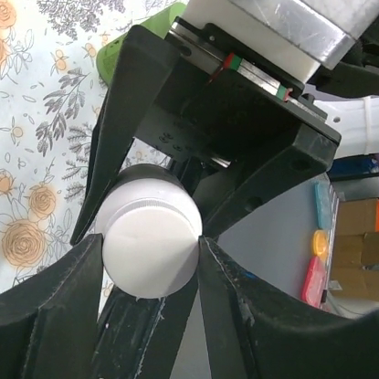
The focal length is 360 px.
Input: What is the distance between the camera and the white cap seen at x=150, y=243? No need to be exact. Write numbers in words.
Output: Fourteen centimetres.
Input: How long would a straight line from the white cap seen at x=150, y=243 to pixel x=25, y=255 be? No need to be exact. Write numbers in words.
Output: Twenty centimetres.
Input: Camera-to-pixel x=196, y=131 range? No need to be exact. Write numbers in words.
Output: Nineteen centimetres.
Input: Can you tell how far pixel x=25, y=255 is from the camera? No need to be exact. Write numbers in words.
Output: Twenty-nine centimetres.
Input: Could you estimate how far pixel x=118, y=351 is from the camera? No need to be exact. Write numbers in words.
Output: Thirty-six centimetres.
Input: How far away from the viewer does pixel x=195, y=33 sit? No need to be exact. Write numbers in words.
Output: Fifteen centimetres.
Input: what is distance between pixel x=365, y=261 and pixel x=195, y=33
No need to be exact. Write numbers in words.
Output: Two hundred fourteen centimetres.
Input: Can you tell how far pixel x=117, y=236 is from the camera? No need to be exact. Write numbers in words.
Output: Fourteen centimetres.
